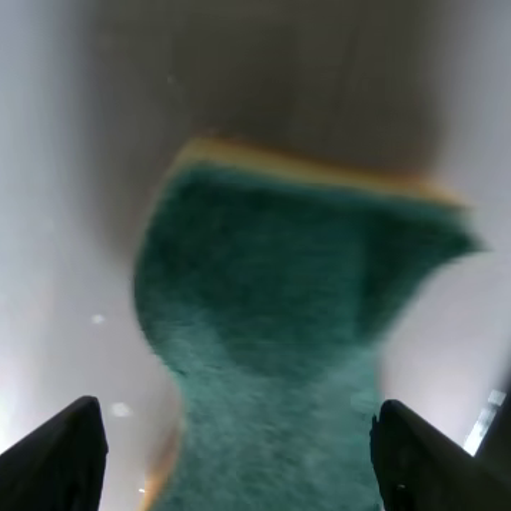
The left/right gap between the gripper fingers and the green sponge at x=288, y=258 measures 1 cm right.
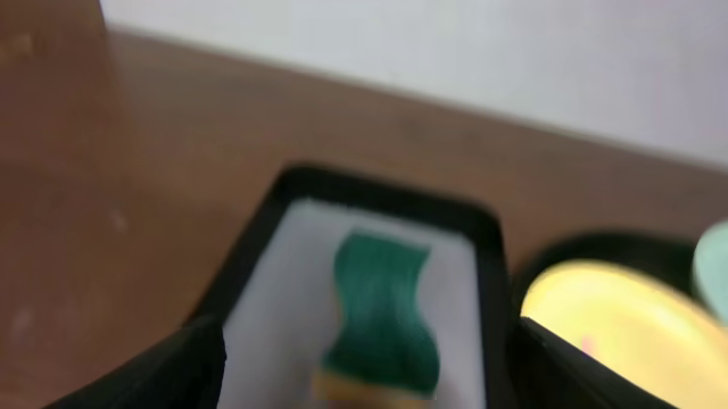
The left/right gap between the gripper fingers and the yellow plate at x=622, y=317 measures 20 cm right.
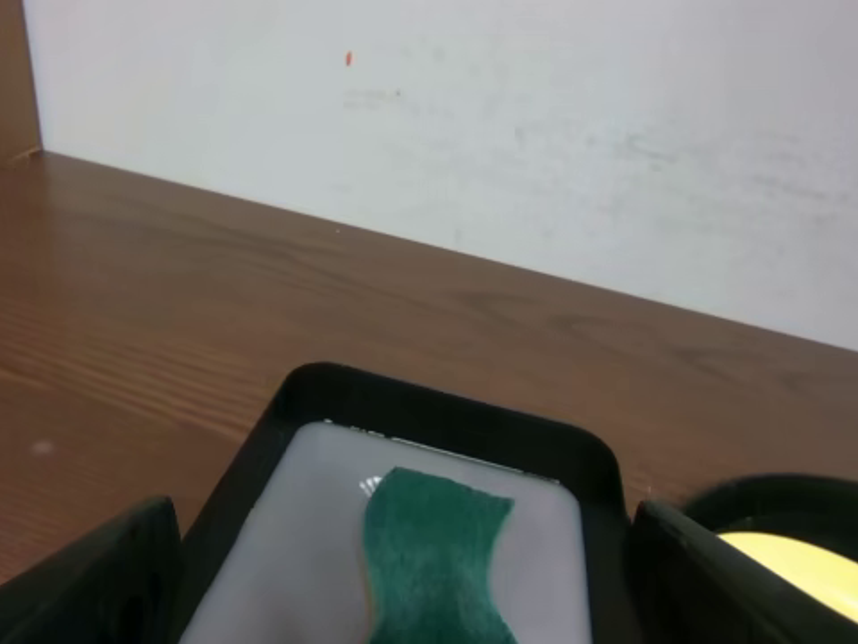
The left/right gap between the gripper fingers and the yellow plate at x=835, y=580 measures 22 cm right.
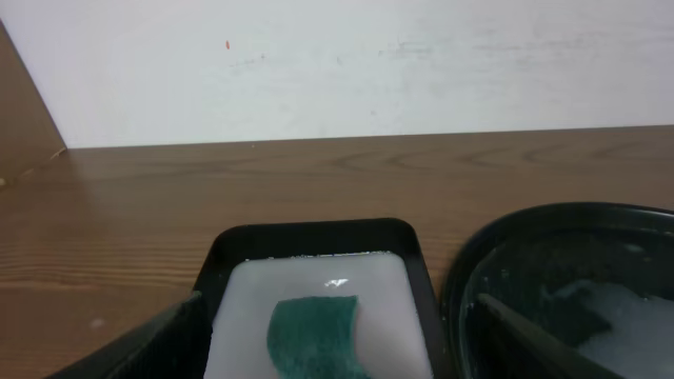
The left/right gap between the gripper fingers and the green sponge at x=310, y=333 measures 2 cm left.
